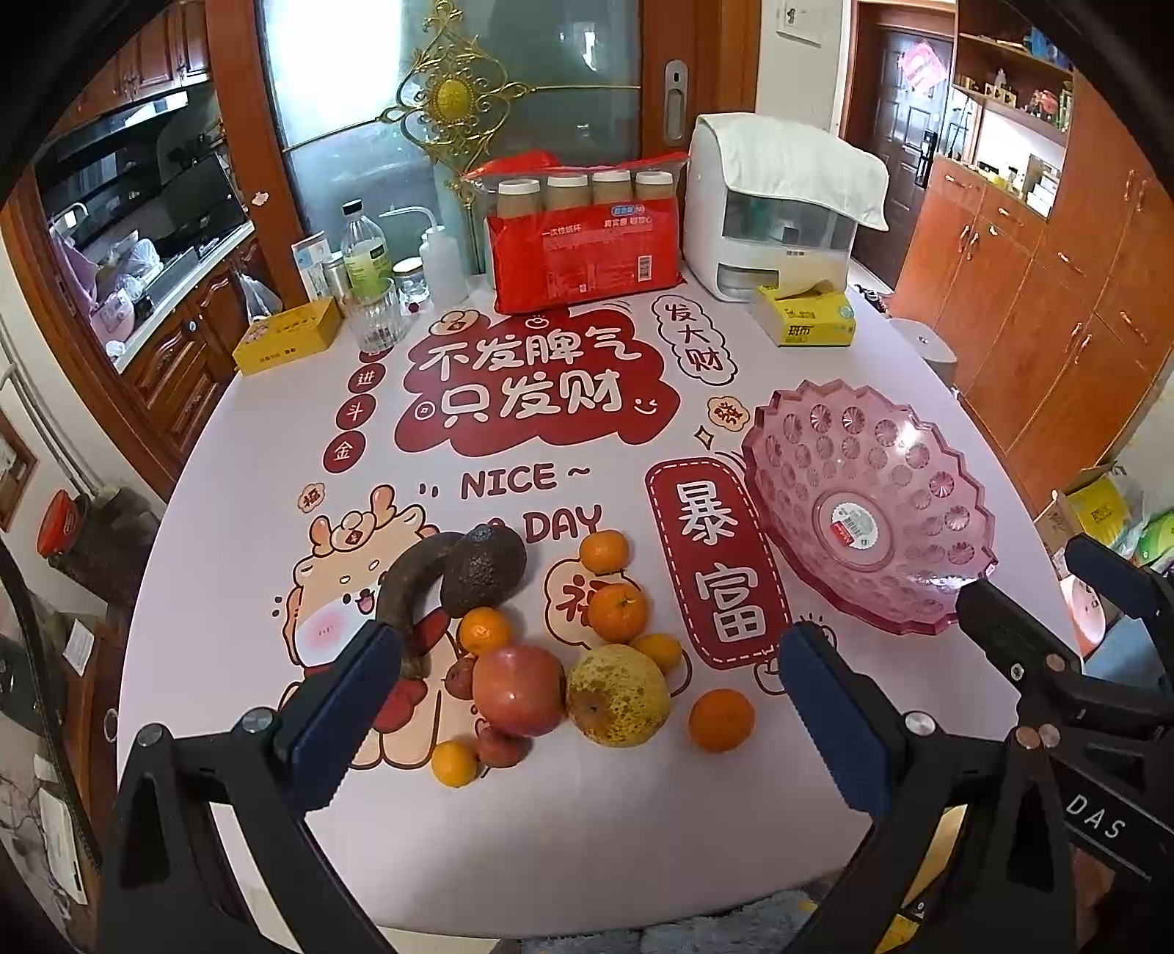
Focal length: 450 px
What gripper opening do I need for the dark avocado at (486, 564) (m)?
about 0.057 m
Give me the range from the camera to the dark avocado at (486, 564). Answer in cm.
about 33.0 cm
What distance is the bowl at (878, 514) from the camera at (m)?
about 0.393 m
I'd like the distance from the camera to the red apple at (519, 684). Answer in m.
about 0.267 m
